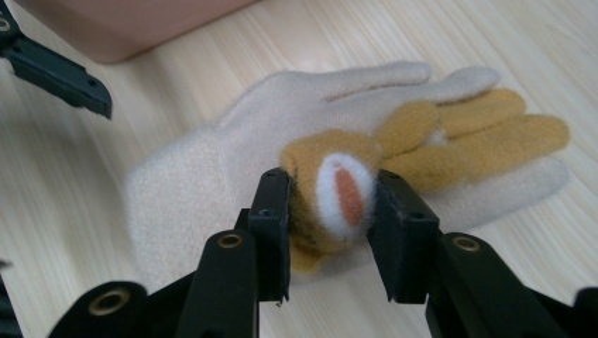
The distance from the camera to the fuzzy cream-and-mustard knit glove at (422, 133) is 0.119 metres.
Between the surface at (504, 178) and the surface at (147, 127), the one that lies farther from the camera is the surface at (147, 127).
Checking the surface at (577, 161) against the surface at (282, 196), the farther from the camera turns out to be the surface at (577, 161).
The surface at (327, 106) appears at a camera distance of 0.117 metres.
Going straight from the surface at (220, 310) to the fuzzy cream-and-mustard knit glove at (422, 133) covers 0.099 metres.
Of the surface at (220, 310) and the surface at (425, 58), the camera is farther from the surface at (425, 58).
